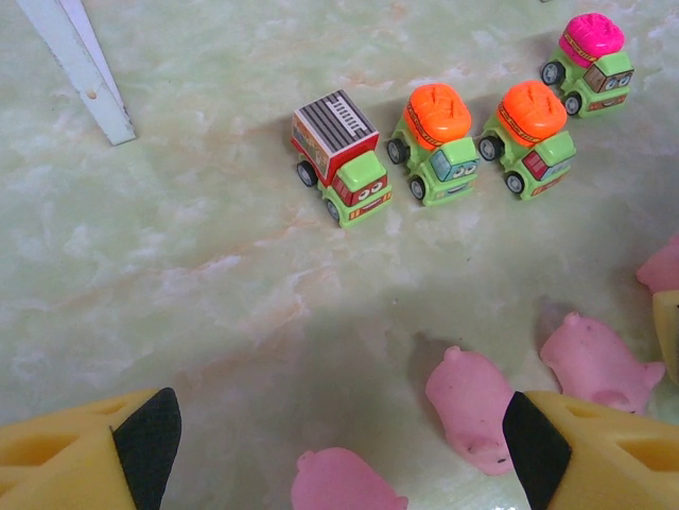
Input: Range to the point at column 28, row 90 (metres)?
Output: 0.208 m
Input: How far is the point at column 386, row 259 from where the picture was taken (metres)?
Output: 0.196 m
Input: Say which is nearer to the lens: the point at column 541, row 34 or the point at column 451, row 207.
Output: the point at column 451, row 207
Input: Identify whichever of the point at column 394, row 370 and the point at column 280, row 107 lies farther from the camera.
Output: the point at column 280, row 107
